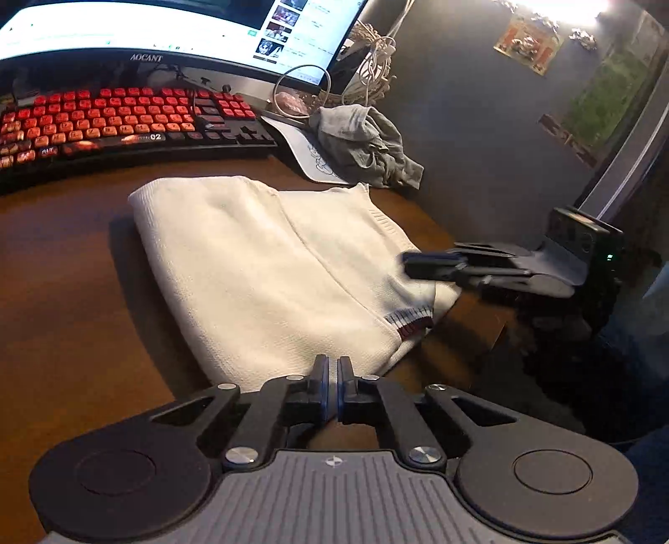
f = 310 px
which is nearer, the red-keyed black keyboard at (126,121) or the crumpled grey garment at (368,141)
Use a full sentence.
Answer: Looking at the red-keyed black keyboard at (126,121) and the crumpled grey garment at (368,141), what sits nearer the lens is the red-keyed black keyboard.
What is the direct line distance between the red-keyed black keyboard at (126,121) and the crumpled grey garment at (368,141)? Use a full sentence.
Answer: The distance of the red-keyed black keyboard at (126,121) from the crumpled grey garment at (368,141) is about 33.6cm.
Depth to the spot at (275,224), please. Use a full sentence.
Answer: The z-distance from the camera to the spot at (275,224) is 22.2cm.
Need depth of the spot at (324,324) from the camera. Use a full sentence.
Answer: Along the camera's viewing axis, the spot at (324,324) is 18.4cm out.
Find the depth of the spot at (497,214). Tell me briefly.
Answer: The spot at (497,214) lies at roughly 46.2cm from the camera.
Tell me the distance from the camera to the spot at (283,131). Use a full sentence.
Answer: The spot at (283,131) has a depth from the camera of 41.4cm.
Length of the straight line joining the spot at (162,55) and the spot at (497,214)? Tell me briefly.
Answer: Straight-line distance, the spot at (162,55) to the spot at (497,214): 54.7cm.
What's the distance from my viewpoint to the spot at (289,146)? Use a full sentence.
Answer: In this image, the depth of the spot at (289,146) is roughly 41.9cm.
